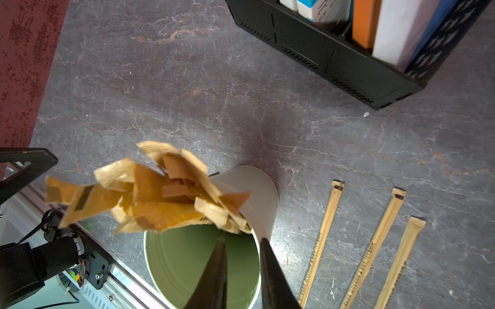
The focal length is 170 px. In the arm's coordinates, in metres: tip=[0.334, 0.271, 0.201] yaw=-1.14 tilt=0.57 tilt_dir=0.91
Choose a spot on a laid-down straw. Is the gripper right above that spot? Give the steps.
Laid-down straw: pixel (337, 185)
Spot straight below the gripper: (278, 190)
Gap right in the image: about 0.084 m
Gap up in the image: about 0.013 m
Image right, in the arm's axes = (cos(yaw), sin(yaw)) = (cos(-1.14), sin(-1.14)) = (0.418, -0.909)
Image up, in the arm's axes = (-sin(yaw), cos(yaw)) = (0.909, 0.418)
Move = gap right * image right + gap up * image up = 0.084 * (0.418, -0.909) + 0.013 * (0.909, 0.418) = (0.047, -0.071) m
New position = tip + move = (0.334, 0.271) + (0.047, -0.071) = (0.381, 0.200) m
Length of the move = sqrt(0.047^2 + (-0.071)^2) = 0.085 m
Lined up (within 0.02 m)? 0.085 >= 0.02, so no
